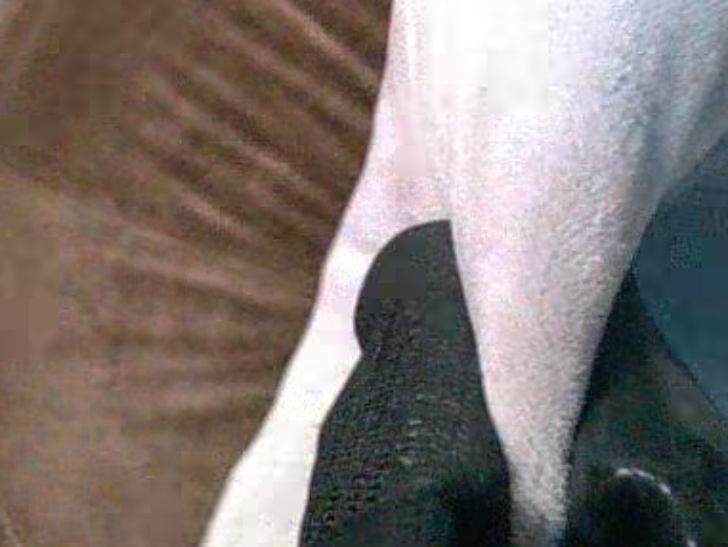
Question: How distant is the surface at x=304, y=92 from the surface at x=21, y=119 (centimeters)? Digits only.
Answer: 19.9

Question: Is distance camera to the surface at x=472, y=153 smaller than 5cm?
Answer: no

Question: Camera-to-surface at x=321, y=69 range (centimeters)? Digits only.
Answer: 55.5

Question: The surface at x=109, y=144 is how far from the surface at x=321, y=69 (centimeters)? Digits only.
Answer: 15.9

